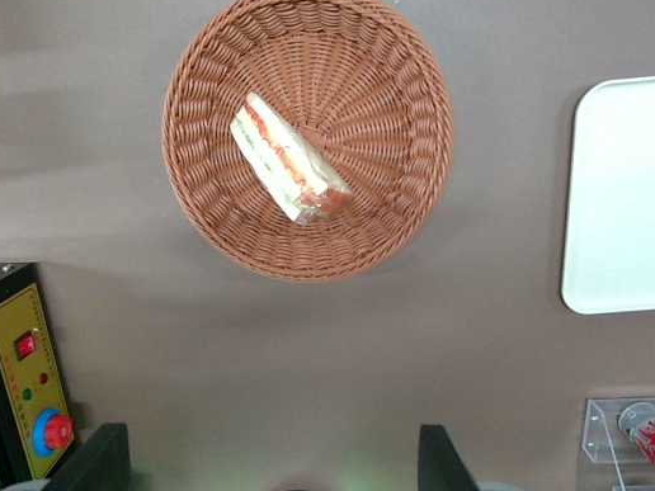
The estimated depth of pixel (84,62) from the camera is 53.6 centimeters.
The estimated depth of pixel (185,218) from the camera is 58.3 centimeters.
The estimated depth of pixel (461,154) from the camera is 55.8 centimeters.
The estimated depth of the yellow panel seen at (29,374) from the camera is 56.7 centimeters.
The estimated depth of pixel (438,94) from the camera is 48.8 centimeters.
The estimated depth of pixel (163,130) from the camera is 50.4 centimeters.
